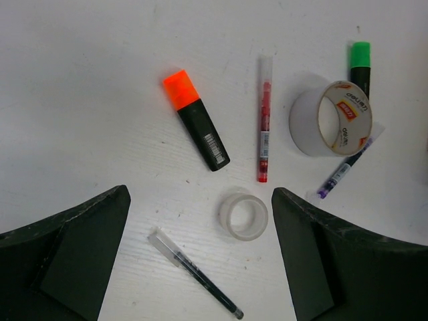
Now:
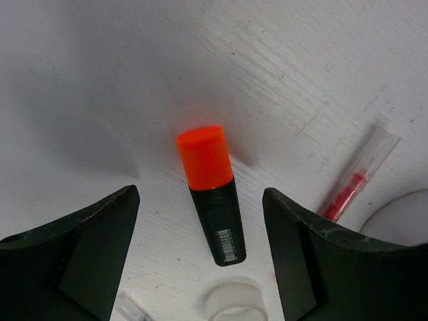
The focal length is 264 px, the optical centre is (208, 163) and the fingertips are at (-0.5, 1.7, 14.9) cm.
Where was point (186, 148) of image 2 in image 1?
[169, 85]
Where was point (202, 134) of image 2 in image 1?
[175, 76]
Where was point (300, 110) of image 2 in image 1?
[219, 60]
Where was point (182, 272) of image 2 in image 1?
[194, 194]
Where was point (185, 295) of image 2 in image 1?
[202, 218]
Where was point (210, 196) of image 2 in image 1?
[190, 110]
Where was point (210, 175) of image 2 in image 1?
[185, 95]
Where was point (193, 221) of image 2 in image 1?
[187, 141]
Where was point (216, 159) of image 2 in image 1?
[186, 86]
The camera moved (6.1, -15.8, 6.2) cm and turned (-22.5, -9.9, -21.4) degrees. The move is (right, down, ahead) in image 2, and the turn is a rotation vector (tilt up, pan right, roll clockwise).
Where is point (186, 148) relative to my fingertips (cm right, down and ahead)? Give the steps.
Match in image 1: (169, 85)
Lens distortion: small
With the camera's turn undone = (169, 85) rotated by (22.5, 9.9, 21.4) degrees = (272, -50)
Parallax in y = -50 - 148 = -198 px
Pixels from centre = -50 - 163 = -213 px
Depth = (focal length * move down - pixels from centre * move ahead) / parallax = (264 * (-15.8) - (-213) * 6.2) / (-198) = (-4171.2 - (-1320.6)) / (-198) = -2850.6 / (-198) = 14.4 cm
Right of the camera = (x - centre x) * depth / focal length = (186 - 208) * 14.4 / 264 = -1.2 cm
Down from the camera = (y - centre y) * depth / focal length = (148 - 163) * 14.4 / 264 = -0.8 cm
From the fingertips = (right, down, depth) - fingertips = (-1.2, -0.8, 14.4) - (-0.5, 1.7, 14.9) = (-0.7, -2.5, -0.5) cm
If I closed now, would that point be between the fingertips? no
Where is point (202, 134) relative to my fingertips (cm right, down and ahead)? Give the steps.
Match in image 1: (175, 76)
Lens distortion: small
With the camera's turn undone = (175, 76) rotated by (22.5, 9.9, 21.4) degrees = (284, -62)
Parallax in y = -62 - 134 = -196 px
Pixels from centre = -62 - 163 = -225 px
Depth = (focal length * move down - pixels from centre * move ahead) / parallax = (264 * (-15.8) - (-225) * 6.2) / (-196) = (-4171.2 - (-1395)) / (-196) = -2776.2 / (-196) = 14.2 cm
Right of the camera = (x - centre x) * depth / focal length = (202 - 208) * 14.2 / 264 = -0.3 cm
Down from the camera = (y - centre y) * depth / focal length = (134 - 163) * 14.2 / 264 = -1.6 cm
From the fingertips = (right, down, depth) - fingertips = (-0.3, -1.6, 14.2) - (-0.5, 1.7, 14.9) = (0.2, -3.3, -0.7) cm
If I closed now, would that point be between the fingertips? no
